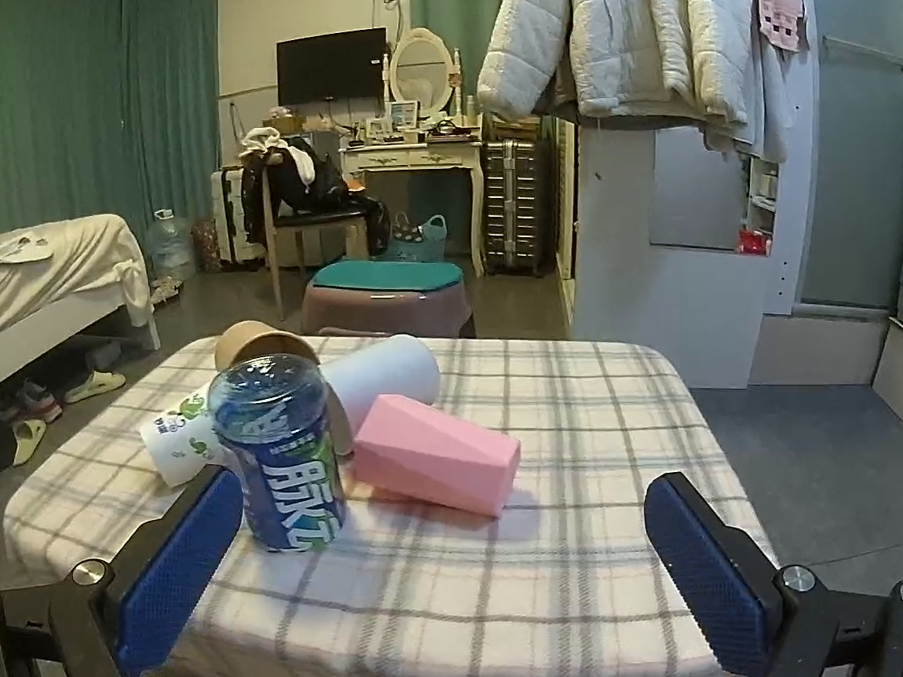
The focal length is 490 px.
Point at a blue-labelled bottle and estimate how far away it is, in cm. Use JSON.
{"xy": [269, 404], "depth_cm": 24.2}
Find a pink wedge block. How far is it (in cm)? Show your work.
Position in the image: (417, 450)
Opposite edges: (358, 433), (515, 476)
Span in the image = √((515 − 358)² + (476 − 433)²) = 163 px
True span ≈ 10.0 cm
Depth = focal length × true span ÷ span in the image = 490 × 10.0 ÷ 163 = 30.1 cm
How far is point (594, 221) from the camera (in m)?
1.244
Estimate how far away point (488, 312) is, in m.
2.082
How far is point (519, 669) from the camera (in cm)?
19.2
